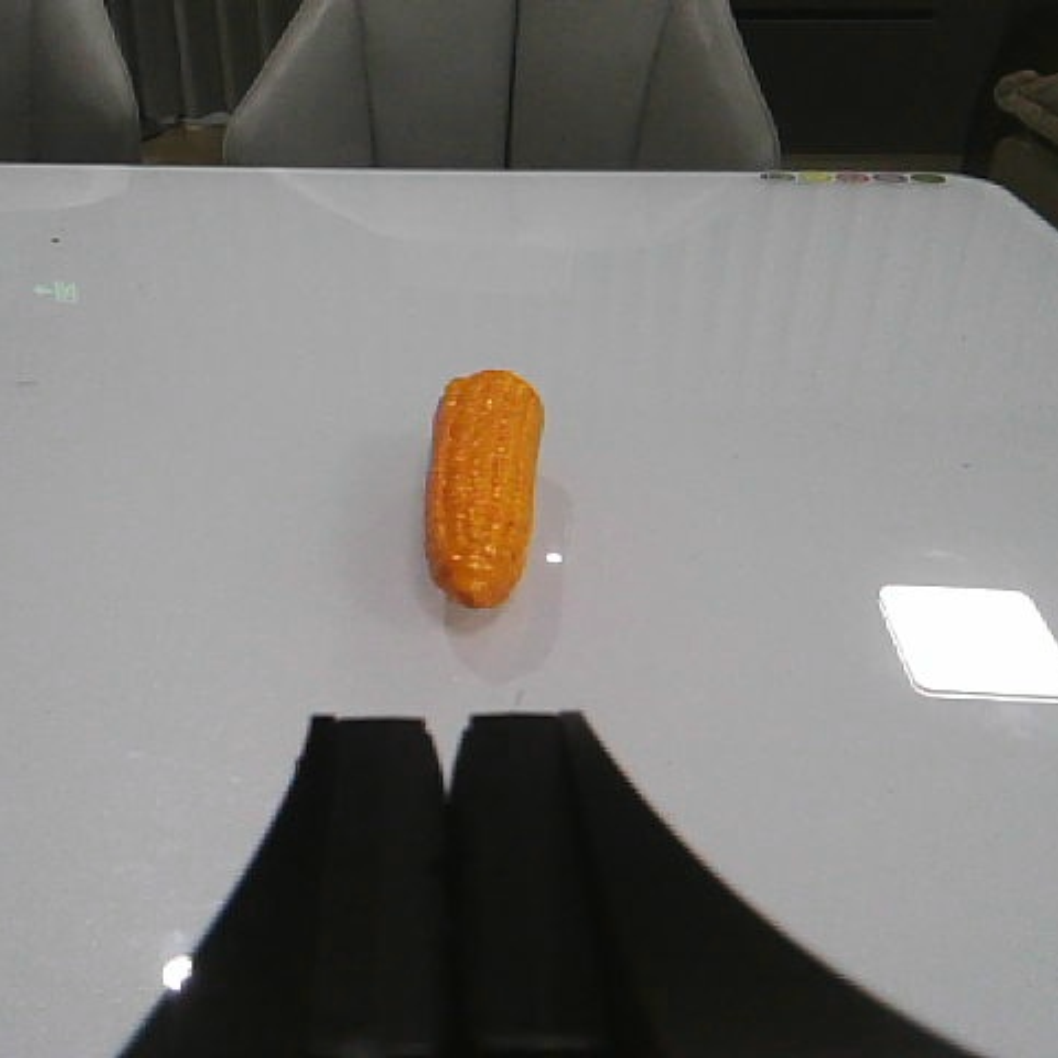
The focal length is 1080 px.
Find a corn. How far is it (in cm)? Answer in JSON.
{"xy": [479, 497], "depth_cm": 39.0}
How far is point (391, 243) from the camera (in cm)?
73.1
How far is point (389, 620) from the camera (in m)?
0.391
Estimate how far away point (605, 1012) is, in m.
0.077
